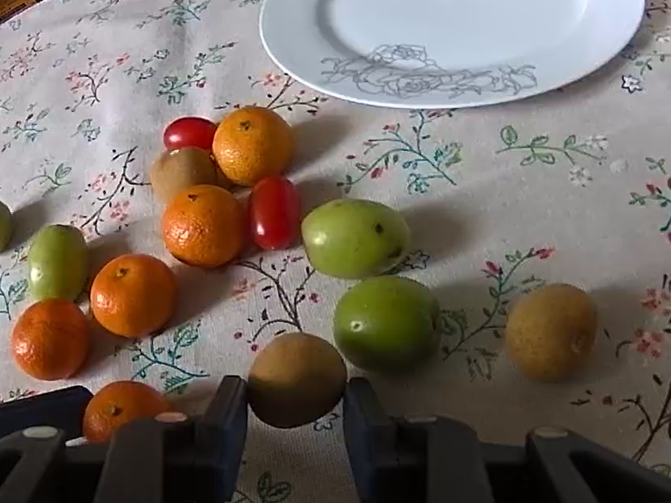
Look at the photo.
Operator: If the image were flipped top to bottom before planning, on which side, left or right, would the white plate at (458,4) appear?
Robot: right
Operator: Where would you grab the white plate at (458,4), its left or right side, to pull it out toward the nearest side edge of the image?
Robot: right
